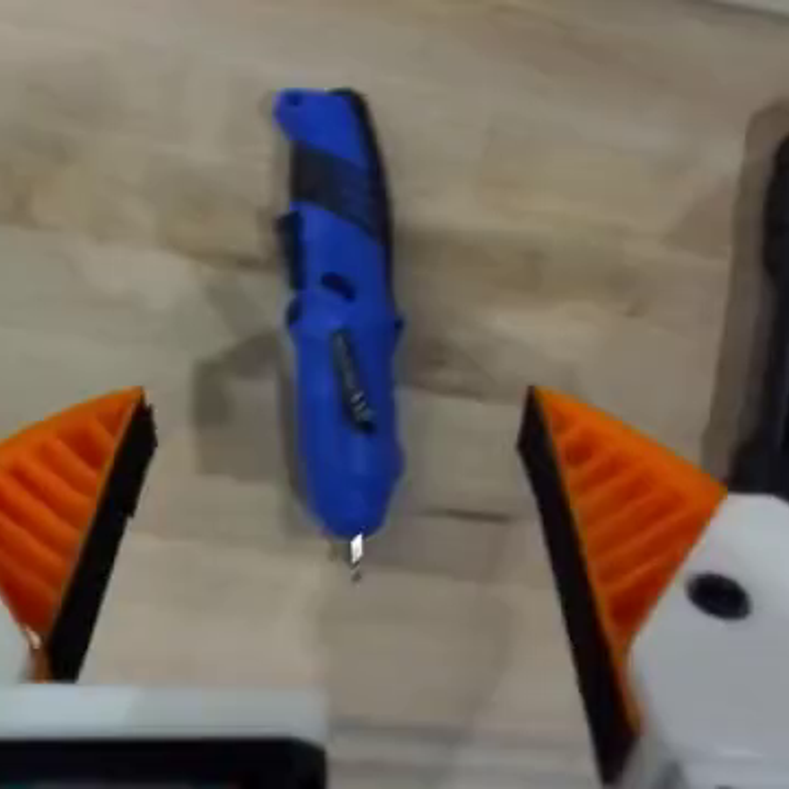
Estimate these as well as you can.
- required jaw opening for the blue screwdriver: 54 mm.
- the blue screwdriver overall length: 219 mm.
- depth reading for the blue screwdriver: 365 mm.
